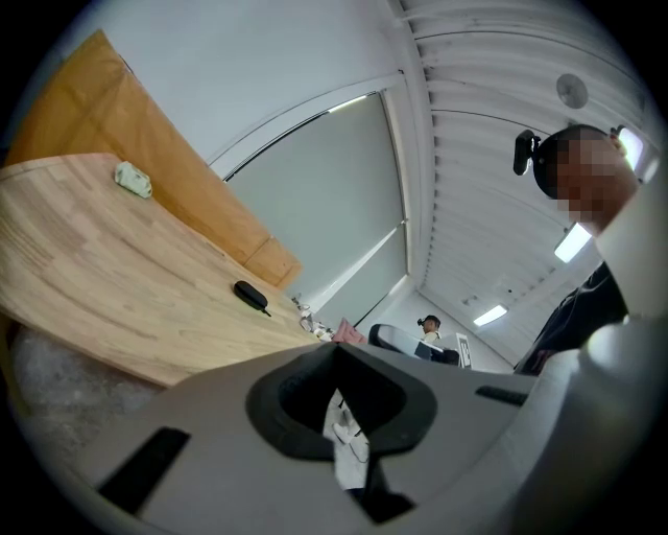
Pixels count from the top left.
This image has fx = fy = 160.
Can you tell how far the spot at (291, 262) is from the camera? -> Looks like 1.14 m.
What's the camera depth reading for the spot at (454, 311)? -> Roughly 3.31 m from the viewpoint.
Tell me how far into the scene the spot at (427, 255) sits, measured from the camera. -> It's 3.04 m away.
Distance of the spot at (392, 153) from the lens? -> I'd estimate 1.48 m.
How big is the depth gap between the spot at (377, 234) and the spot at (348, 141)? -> Depth difference is 0.96 m.
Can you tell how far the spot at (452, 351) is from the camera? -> 0.16 m from the camera.
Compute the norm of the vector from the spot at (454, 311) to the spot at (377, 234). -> Close to 3.17 m.
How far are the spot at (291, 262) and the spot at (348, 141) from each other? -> Straight line: 1.10 m.
